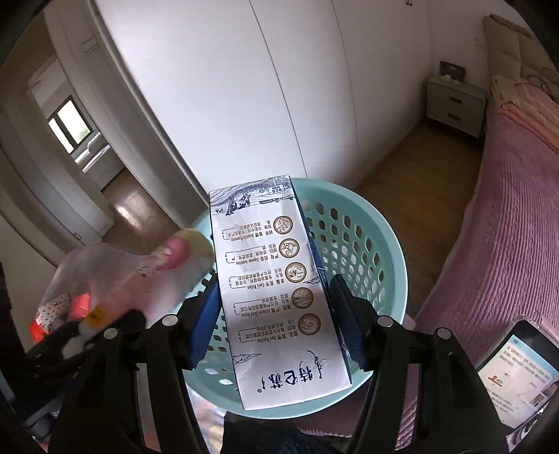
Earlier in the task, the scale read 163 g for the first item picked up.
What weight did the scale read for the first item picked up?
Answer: 163 g
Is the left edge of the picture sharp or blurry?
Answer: Blurry
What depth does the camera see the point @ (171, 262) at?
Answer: I'd estimate 0.146 meters.
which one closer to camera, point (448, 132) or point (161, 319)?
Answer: Going with point (161, 319).
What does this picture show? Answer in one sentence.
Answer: Black gripper fingers hold a white package printed with text and round icons in front of a pale green basket, in a bedroom with a mauve-covered bed and a nightstand.
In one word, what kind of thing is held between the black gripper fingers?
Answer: Package
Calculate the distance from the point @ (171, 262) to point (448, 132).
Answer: approx 1.940 meters
